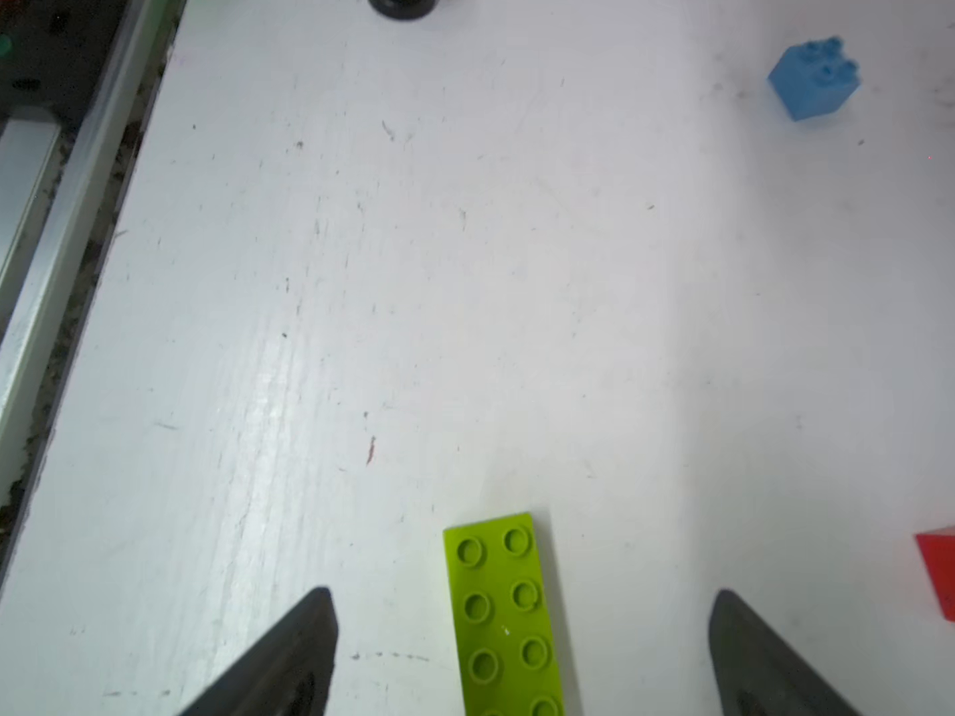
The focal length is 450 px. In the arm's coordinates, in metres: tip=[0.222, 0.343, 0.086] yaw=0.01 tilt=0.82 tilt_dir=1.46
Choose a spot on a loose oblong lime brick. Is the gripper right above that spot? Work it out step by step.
Loose oblong lime brick: pixel (507, 632)
Where the gripper would land: (488, 583)
Offset right in the image: about 0.007 m
Offset up in the image: about -0.014 m
Image right, in the arm's axes = (cos(yaw), sin(yaw)) = (cos(0.01), sin(0.01)) = (1.000, 0.010)
Image up, in the arm's axes = (-sin(yaw), cos(yaw)) = (-0.010, 1.000)
Move = offset right * image right + offset up * image up = 0.007 * (1.000, 0.010) + (-0.014) * (-0.010, 1.000) = (0.007, -0.014) m
New position = tip + move = (0.222, 0.343) + (0.007, -0.014) = (0.229, 0.329) m
Distance to move = sqrt(0.007^2 + (-0.014)^2) = 0.016 m
Lined up (within 0.02 m)? 0.016 < 0.02, so yes
